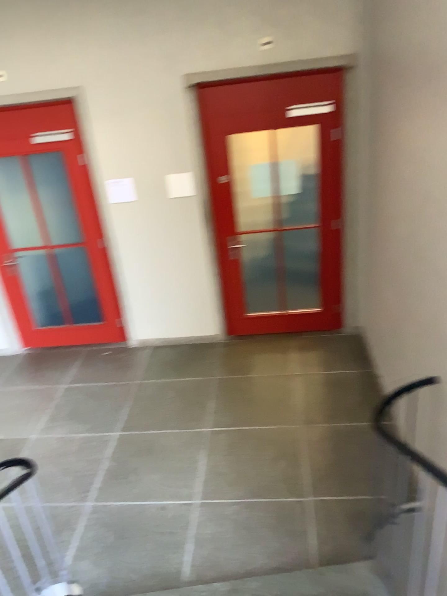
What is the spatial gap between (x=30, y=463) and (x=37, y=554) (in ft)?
2.51

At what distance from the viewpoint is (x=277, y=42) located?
380cm

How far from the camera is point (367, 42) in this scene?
3.68 m

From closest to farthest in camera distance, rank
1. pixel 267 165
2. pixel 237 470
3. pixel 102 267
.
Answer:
pixel 237 470 < pixel 267 165 < pixel 102 267

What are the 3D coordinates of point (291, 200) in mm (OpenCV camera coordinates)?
(597, -861, 4430)

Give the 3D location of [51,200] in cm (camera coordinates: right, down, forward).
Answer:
(-161, -89, 459)

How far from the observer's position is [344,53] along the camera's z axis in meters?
3.81

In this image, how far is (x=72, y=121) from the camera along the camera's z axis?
4238mm

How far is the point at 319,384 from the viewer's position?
4.18 m

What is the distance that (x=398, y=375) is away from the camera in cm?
338

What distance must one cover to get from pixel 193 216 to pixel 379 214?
1.65 m

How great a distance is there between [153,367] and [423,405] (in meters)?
2.56

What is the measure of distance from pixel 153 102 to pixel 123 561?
3.35 m

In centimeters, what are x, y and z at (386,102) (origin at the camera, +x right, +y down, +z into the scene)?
(108, -129, 329)

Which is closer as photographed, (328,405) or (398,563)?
(398,563)

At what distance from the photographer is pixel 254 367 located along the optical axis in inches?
178

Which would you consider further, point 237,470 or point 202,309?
point 202,309

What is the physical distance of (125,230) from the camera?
15.0 feet

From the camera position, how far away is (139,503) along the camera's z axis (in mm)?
3238

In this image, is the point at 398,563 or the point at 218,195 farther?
the point at 218,195

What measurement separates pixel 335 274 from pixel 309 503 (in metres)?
2.25

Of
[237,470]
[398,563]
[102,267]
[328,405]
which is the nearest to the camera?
[398,563]

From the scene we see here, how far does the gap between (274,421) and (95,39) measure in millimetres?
3298
